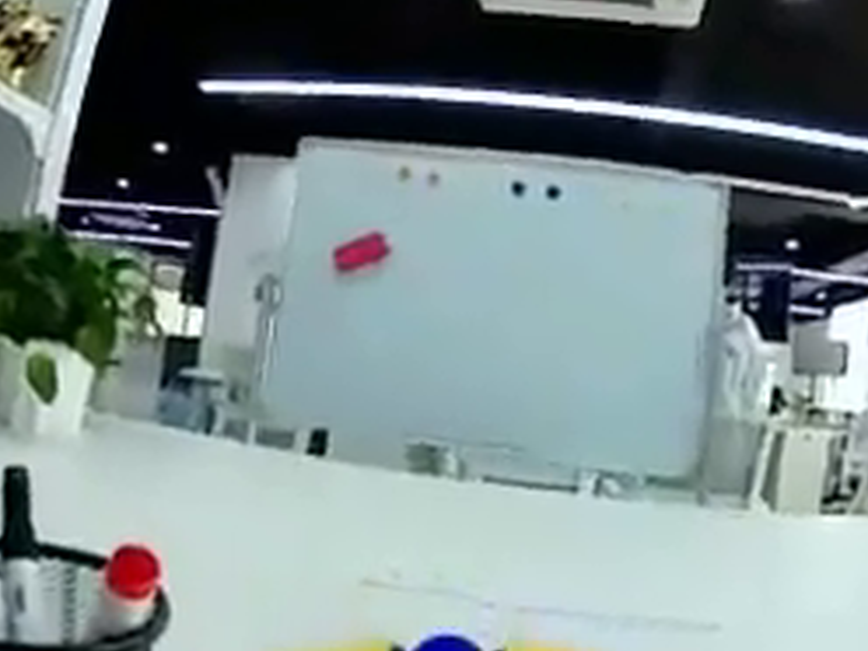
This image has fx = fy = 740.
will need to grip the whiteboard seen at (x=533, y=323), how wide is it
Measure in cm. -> My estimate is 58.0 cm.
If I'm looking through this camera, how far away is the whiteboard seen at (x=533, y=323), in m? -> 1.414 m.
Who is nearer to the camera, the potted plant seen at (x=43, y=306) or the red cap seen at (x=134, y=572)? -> The red cap, by the look of it.
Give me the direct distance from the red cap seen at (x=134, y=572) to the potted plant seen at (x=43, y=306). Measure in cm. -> About 83.1 cm apart.
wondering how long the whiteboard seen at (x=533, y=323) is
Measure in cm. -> Estimated 87.5 cm.
